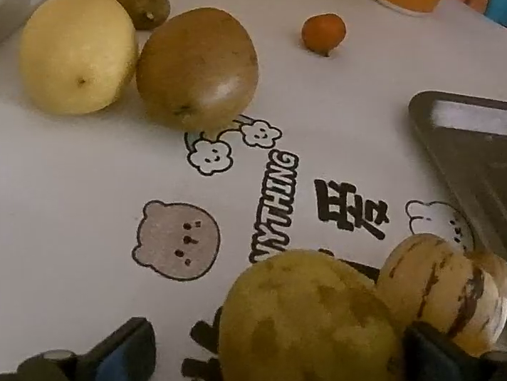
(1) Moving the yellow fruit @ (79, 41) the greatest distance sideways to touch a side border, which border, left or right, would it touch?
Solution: Right
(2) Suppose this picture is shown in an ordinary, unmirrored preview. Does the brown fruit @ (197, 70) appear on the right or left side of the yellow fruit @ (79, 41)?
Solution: Right
